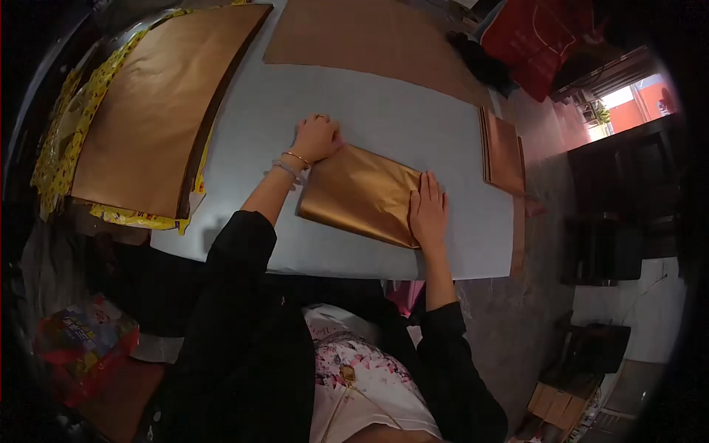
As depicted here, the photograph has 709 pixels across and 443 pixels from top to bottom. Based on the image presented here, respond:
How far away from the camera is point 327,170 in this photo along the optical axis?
1.366 feet

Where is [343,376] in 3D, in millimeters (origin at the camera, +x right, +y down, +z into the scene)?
(-5, 184, 233)

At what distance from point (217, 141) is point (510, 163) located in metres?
0.759

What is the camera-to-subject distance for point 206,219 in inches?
14.46

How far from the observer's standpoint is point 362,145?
1.456 ft

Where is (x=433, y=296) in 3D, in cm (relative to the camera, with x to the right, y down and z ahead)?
(17.6, 14.5, 42.3)

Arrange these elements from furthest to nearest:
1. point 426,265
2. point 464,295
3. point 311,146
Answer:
point 464,295 → point 426,265 → point 311,146

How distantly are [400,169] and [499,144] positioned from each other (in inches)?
13.75

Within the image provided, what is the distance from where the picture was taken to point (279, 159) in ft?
1.109

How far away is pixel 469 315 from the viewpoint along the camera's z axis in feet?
3.352

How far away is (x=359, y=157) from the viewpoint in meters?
0.440

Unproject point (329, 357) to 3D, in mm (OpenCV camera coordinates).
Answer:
(-23, 166, 250)

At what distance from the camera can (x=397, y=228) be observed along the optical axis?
1.465 feet

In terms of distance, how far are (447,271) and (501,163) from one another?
1.197 feet

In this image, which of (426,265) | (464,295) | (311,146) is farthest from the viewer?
(464,295)

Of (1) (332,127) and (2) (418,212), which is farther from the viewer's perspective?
(2) (418,212)

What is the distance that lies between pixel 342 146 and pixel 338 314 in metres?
0.362

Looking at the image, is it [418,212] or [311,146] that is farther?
[418,212]

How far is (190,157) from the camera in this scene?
0.352 metres

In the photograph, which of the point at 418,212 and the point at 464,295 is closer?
the point at 418,212

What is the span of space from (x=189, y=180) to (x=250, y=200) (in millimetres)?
172

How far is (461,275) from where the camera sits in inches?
19.62

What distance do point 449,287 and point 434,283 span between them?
37 mm
